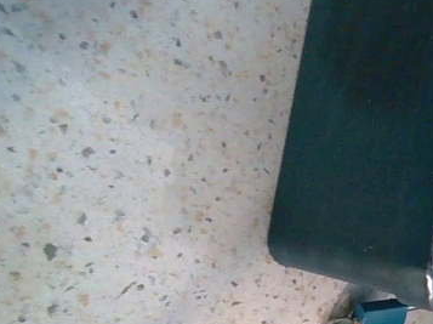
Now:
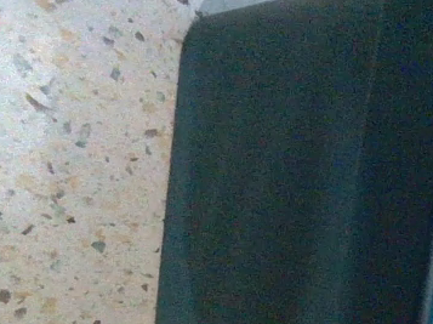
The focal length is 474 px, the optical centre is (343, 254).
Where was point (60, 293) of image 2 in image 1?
[281, 91]
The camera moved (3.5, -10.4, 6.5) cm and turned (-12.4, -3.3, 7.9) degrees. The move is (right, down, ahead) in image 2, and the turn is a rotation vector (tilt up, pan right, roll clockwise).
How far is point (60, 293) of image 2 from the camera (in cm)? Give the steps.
Match in image 1: (281, 91)
Lens distortion: small
With the camera's turn undone = (281, 91) rotated by (12.4, 3.3, -7.9) degrees = (272, -23)
Disparity in y = -23 − 293 = -316 px
Pixels from centre = -23 − 254 = -277 px
Depth = (focal length × move down − pixels from centre × move ahead) ÷ disparity = (474 × (-10.4) − (-277) × 6.5) ÷ (-316) = (-4929.6 − (-1800.5)) ÷ (-316) = -3129.1 ÷ (-316) = 9.9 cm
